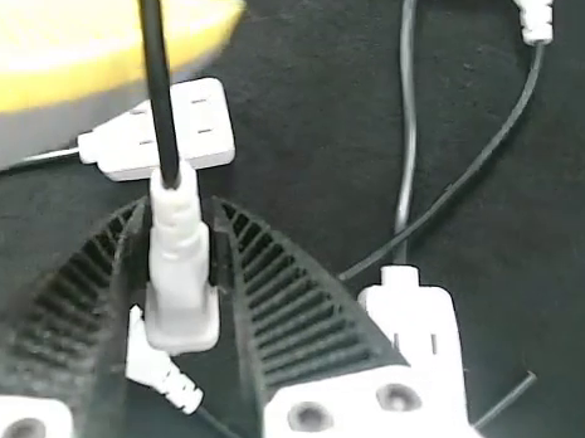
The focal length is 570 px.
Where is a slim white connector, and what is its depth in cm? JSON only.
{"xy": [181, 297], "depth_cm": 11.8}
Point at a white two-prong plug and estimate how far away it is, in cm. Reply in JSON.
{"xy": [122, 146], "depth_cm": 21.0}
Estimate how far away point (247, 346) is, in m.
0.089
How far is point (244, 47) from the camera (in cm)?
24.0
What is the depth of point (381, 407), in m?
0.076
